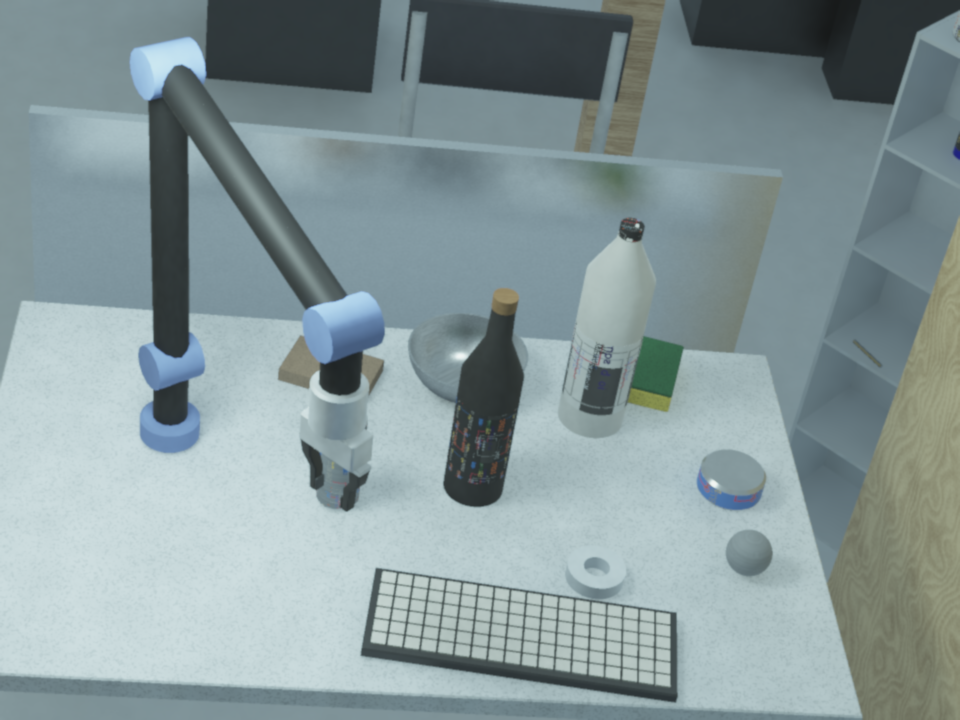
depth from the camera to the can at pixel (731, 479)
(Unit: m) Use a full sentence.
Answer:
Relative to the camera, the can at pixel (731, 479) sits at a depth of 2.27 m.
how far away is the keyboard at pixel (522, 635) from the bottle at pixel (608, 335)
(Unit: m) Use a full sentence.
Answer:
As the crow flies, the bottle at pixel (608, 335) to the keyboard at pixel (522, 635) is 0.41 m.
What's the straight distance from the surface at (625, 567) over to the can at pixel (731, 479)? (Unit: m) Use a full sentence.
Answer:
Measured point to point, the surface at (625, 567) and the can at pixel (731, 479) are 0.21 m apart.
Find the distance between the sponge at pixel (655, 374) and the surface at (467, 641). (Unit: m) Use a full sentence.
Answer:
The actual distance between the sponge at pixel (655, 374) and the surface at (467, 641) is close to 0.55 m.
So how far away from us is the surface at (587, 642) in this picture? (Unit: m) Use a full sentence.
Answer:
The scene depth at the surface at (587, 642) is 2.05 m.
